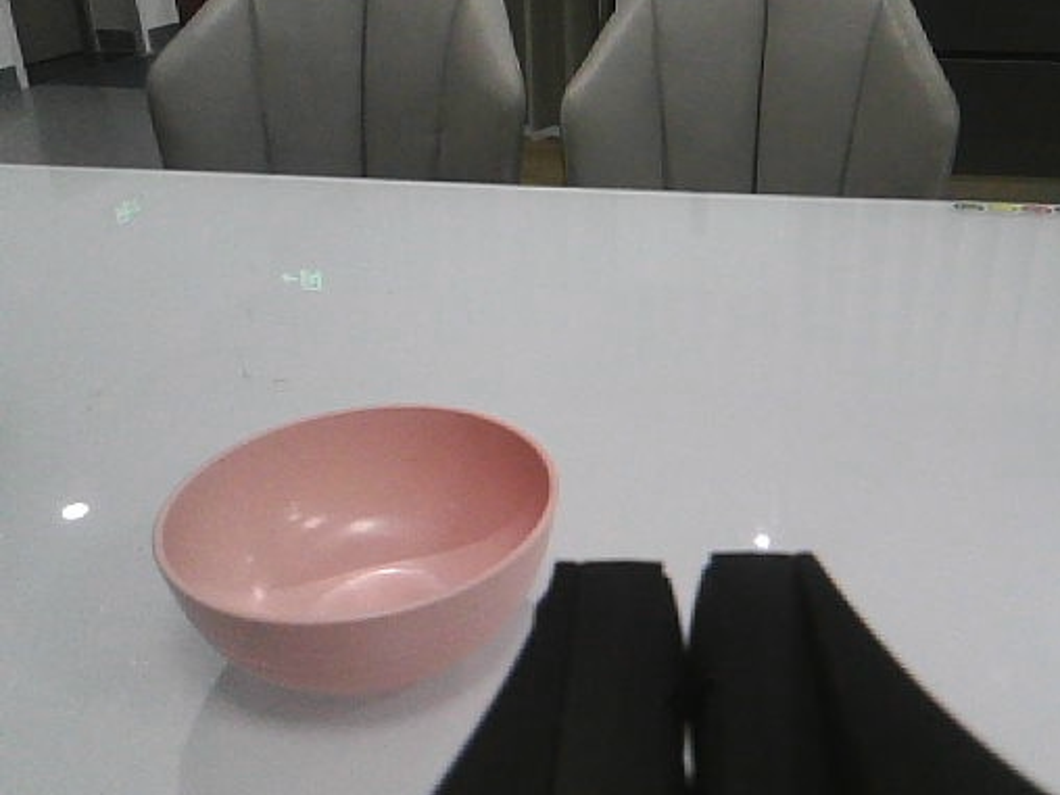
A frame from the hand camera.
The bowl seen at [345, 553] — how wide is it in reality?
12.5 centimeters

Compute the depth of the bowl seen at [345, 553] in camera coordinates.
40.1 centimeters

